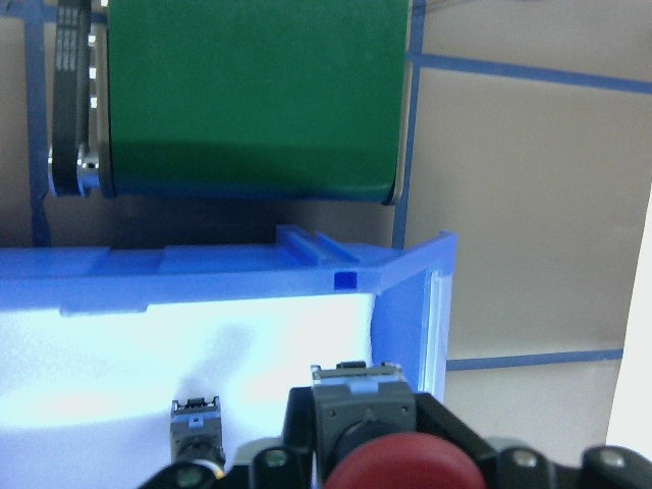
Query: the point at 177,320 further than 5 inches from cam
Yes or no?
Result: yes
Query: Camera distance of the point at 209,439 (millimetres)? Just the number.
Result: 272
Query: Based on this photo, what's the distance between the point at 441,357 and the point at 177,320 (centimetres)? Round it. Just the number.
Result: 18
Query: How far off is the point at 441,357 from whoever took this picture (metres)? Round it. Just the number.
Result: 0.31
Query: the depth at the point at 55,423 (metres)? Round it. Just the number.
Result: 0.30
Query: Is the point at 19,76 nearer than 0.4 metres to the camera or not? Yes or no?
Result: yes
